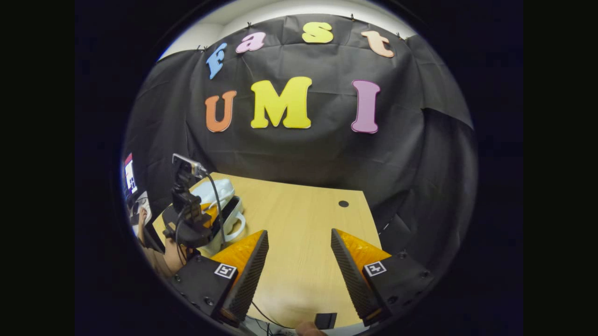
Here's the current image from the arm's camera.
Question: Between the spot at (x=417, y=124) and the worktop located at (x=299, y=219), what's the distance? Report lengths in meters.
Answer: About 0.912 meters.

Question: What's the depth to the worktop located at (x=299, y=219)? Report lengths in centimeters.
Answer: About 65.2 centimeters.

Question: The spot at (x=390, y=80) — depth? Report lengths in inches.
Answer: About 21.1 inches.

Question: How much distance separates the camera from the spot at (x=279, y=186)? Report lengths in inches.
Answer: About 36.2 inches.

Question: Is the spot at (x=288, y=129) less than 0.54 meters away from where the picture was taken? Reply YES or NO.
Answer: NO.

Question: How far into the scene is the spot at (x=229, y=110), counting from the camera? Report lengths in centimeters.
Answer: About 81.3 centimeters.

